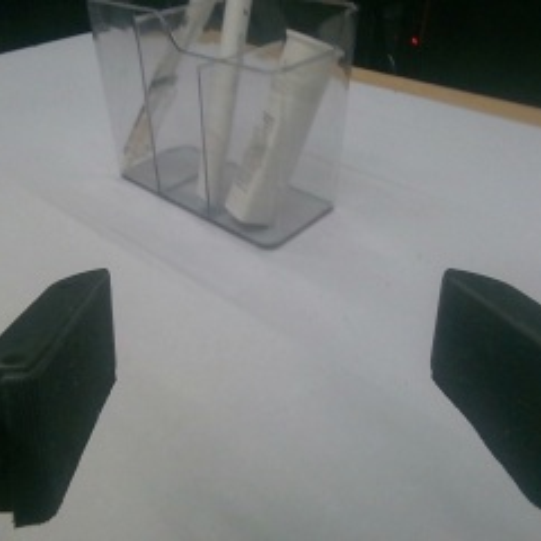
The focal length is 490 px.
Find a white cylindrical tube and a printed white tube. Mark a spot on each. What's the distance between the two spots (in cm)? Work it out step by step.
White cylindrical tube: pixel (222, 95), depth ~ 21.3 cm
Printed white tube: pixel (298, 86), depth ~ 20.0 cm
Difference in the image plane ~ 3.1 cm
Depth difference = 21.3 - 20.0 = 1.3 cm
Distance = sqrt(difference in the image plane**2 + depth difference**2) = sqrt(3.1**2 + 1.3**2) = 3.4 cm
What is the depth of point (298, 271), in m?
0.231
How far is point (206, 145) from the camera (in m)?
0.236
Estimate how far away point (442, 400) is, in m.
0.170
